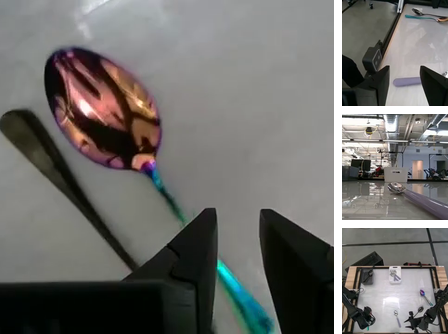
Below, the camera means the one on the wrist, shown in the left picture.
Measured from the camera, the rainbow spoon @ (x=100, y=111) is 0.141 m away.
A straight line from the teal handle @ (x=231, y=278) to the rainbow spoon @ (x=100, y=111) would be 0.130 m long.
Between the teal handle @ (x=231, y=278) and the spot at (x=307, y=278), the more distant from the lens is the teal handle @ (x=231, y=278).
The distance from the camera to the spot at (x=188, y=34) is 0.149 m.
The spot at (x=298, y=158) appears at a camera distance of 0.171 m.
